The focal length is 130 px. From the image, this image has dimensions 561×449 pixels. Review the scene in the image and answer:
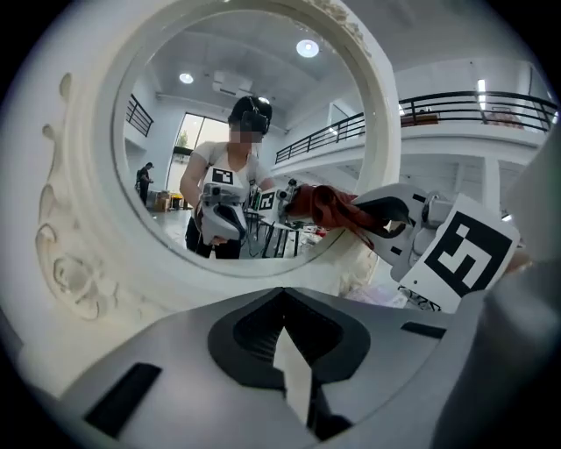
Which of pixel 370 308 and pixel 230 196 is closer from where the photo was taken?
pixel 370 308

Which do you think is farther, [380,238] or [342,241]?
[342,241]

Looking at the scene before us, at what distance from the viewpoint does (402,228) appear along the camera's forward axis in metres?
0.124

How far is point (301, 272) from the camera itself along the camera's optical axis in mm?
216

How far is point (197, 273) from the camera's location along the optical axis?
14.3 cm

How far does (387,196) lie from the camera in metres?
0.139

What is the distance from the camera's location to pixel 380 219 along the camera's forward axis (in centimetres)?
16.3

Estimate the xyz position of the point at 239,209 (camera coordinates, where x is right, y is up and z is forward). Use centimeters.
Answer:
(-9.7, 3.1, 29.1)

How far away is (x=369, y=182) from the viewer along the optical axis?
25.5 cm

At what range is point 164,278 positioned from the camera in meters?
0.108

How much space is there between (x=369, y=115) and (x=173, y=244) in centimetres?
46.4

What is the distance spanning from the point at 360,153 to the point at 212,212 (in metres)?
3.017

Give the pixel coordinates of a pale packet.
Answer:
(386, 295)

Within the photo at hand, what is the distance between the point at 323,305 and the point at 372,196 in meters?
0.153

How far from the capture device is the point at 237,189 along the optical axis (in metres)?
0.295

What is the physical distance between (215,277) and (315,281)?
0.159 meters

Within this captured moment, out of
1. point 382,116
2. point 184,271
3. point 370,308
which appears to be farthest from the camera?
point 382,116

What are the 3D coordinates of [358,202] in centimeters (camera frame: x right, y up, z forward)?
(10.6, 2.9, 17.0)
